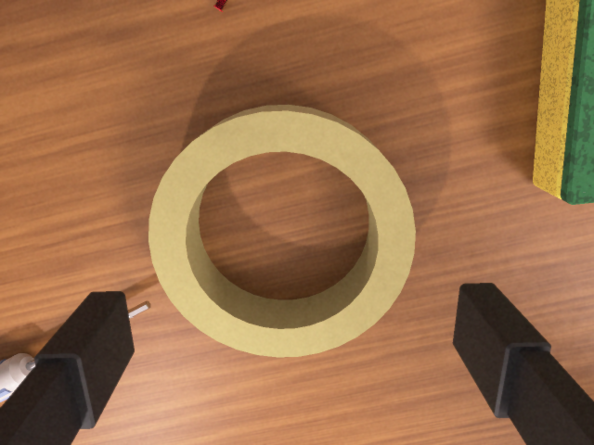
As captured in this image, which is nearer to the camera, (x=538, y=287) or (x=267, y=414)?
(x=538, y=287)

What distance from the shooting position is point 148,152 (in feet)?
0.60

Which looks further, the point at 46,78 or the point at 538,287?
the point at 538,287

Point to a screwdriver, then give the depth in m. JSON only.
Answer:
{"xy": [25, 362], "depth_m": 0.210}

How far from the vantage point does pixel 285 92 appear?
0.17 m

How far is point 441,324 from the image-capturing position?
0.697ft

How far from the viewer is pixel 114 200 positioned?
191 millimetres

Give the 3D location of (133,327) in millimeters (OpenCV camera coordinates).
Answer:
(-80, 52, 214)

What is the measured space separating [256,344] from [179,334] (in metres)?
0.05

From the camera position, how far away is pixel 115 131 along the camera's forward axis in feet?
0.59

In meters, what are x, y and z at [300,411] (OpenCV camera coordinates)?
(0.002, 0.100, 0.231)

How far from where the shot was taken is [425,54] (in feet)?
0.56

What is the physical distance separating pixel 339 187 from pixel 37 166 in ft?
0.42

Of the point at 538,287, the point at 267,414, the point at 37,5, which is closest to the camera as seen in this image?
the point at 37,5

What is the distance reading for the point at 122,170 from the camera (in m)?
0.19

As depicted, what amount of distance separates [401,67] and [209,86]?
0.08 m

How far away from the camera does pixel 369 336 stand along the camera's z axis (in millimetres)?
215

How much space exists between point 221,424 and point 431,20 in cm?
21.8
